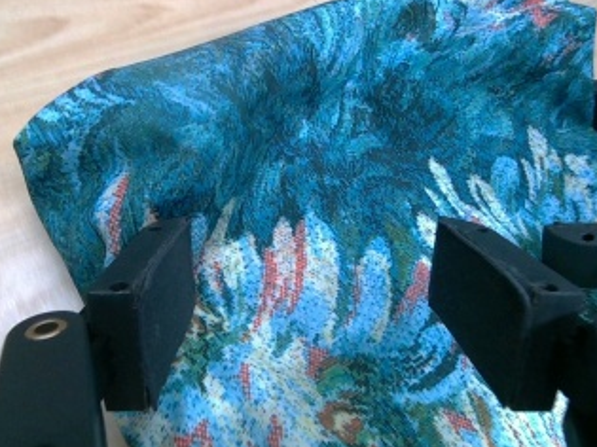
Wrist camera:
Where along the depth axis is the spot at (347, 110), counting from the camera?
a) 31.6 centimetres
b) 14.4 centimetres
b) 14.4 centimetres

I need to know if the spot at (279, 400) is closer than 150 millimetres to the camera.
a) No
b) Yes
b) Yes

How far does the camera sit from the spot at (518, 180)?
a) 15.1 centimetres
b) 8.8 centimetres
a) 15.1 centimetres

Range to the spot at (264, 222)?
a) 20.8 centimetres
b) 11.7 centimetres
b) 11.7 centimetres

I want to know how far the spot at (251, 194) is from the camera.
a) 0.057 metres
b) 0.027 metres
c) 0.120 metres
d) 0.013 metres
c) 0.120 metres

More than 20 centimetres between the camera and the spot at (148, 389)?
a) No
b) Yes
a) No

